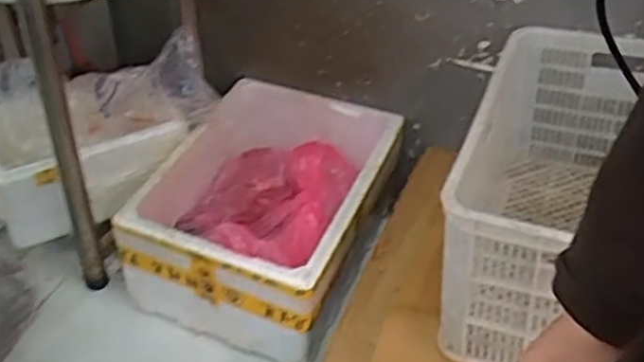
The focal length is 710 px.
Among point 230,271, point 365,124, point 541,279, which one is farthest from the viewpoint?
point 365,124

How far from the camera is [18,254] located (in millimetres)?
1622

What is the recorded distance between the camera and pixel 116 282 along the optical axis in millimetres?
1654

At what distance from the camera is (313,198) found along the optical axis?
5.367 feet

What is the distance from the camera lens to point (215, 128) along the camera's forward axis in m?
1.666

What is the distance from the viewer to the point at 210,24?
63.04 inches

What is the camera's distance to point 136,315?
159.7 cm

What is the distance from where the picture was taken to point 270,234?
65.67 inches

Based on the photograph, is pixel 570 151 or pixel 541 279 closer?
pixel 541 279

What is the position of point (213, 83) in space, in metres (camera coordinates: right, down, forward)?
(-0.263, -0.235, 1.689)

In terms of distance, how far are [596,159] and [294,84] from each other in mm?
708

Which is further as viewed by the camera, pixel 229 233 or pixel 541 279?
pixel 229 233

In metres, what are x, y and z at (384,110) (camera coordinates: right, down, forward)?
(0.151, -0.174, 1.739)

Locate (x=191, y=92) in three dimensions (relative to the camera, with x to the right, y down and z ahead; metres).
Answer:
(-0.313, -0.213, 1.672)

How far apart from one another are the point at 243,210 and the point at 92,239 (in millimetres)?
359

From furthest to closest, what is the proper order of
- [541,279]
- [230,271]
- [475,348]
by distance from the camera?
[230,271] > [475,348] > [541,279]

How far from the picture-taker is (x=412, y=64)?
1642 mm

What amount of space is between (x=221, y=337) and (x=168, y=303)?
0.138 meters

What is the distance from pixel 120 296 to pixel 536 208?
0.944 metres

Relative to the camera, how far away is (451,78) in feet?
5.419

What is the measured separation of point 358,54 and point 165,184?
1.796ft

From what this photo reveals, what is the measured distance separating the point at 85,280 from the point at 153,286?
0.732 ft

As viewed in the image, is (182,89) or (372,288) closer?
(372,288)
